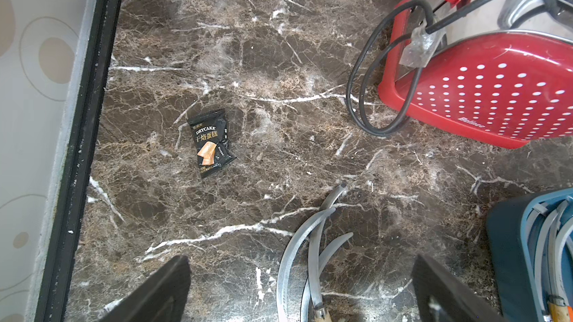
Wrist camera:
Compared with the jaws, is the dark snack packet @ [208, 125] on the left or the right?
left
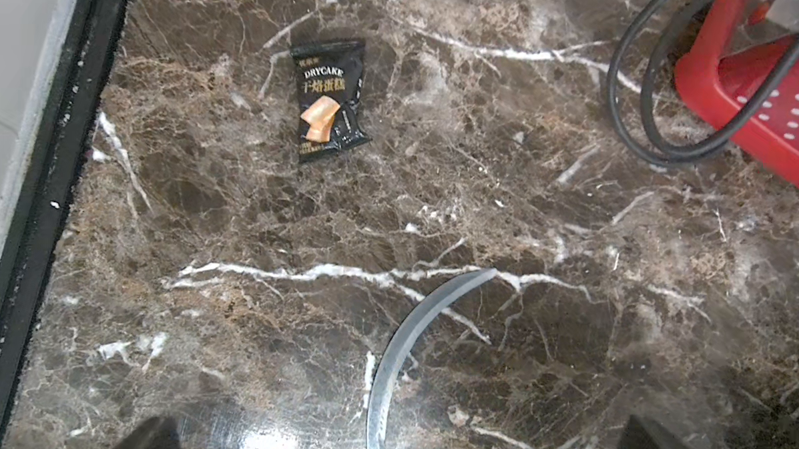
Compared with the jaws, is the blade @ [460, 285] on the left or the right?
right
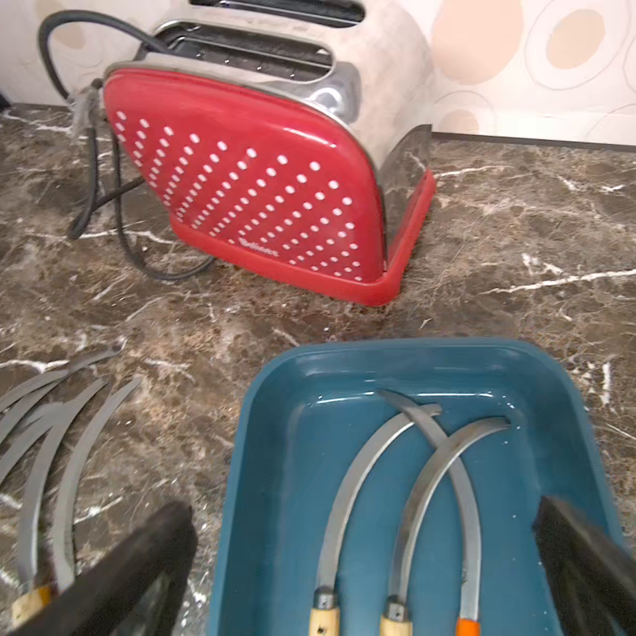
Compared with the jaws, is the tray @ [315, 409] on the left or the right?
left
